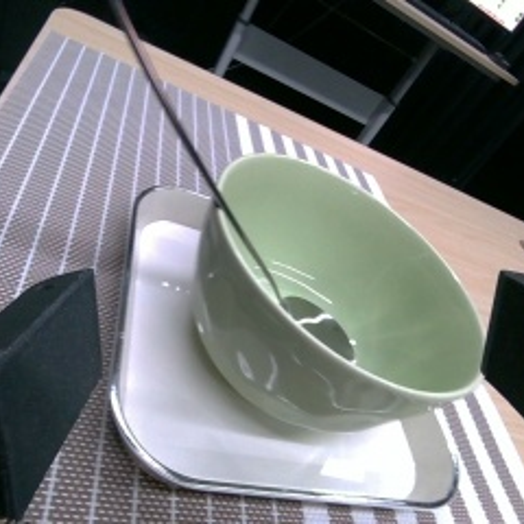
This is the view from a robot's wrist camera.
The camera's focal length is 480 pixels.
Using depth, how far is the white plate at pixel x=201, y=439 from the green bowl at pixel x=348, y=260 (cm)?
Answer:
11.4
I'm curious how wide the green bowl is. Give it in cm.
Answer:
10.7
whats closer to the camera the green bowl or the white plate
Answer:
white plate
